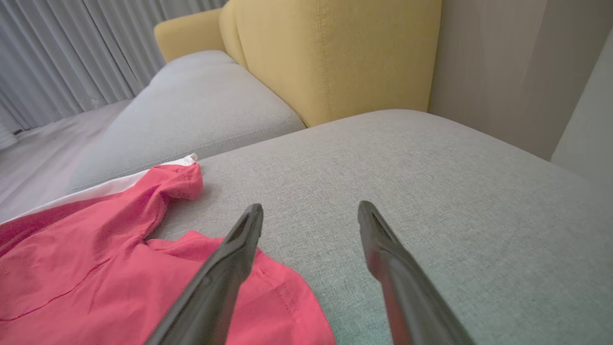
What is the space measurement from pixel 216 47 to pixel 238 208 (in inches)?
102.93

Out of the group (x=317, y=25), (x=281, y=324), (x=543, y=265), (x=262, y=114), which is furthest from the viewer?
(x=262, y=114)

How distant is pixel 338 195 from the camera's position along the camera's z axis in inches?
9.29

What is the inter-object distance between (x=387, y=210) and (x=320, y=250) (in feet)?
0.239

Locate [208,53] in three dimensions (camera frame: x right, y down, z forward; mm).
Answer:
(-798, -1123, 1886)

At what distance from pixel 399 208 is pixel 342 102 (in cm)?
36.8

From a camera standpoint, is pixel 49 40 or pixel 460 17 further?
pixel 49 40

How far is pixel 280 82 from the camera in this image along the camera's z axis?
0.717m

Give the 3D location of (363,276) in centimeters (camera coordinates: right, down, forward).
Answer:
(4.0, 6.0, 16.7)

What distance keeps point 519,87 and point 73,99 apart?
4.065 meters

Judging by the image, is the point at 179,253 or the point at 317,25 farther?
the point at 317,25

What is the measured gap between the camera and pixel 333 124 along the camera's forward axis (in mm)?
405

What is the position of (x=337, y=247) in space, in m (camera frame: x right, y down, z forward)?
(0.024, 0.044, 0.188)

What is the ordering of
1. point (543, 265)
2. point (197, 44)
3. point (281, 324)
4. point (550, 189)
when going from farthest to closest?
point (197, 44), point (550, 189), point (543, 265), point (281, 324)

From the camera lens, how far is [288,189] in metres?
0.255

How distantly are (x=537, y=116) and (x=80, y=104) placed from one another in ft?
13.434

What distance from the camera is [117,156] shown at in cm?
50.0

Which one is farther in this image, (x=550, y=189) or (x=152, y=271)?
(x=550, y=189)

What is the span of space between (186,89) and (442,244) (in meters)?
0.917

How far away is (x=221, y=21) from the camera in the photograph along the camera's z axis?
1.893m

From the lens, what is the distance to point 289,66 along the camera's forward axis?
595mm

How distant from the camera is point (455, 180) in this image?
236 millimetres

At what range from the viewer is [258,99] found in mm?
647
